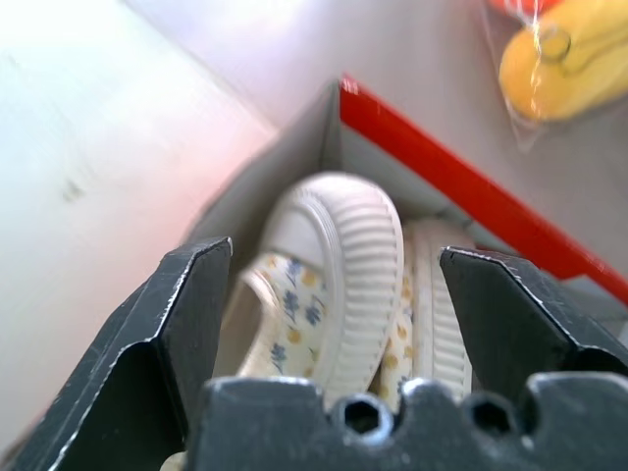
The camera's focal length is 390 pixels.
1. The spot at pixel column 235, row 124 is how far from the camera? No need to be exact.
21 cm
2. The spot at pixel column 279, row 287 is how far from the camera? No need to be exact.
14 cm
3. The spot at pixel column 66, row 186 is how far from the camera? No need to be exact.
20 cm
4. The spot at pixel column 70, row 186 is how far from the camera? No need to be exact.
20 cm
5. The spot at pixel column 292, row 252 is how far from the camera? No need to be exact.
15 cm
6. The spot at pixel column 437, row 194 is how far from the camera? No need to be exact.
16 cm
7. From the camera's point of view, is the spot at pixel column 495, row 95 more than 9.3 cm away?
yep
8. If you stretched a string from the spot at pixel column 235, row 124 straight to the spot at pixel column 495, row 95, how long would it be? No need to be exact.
14 cm
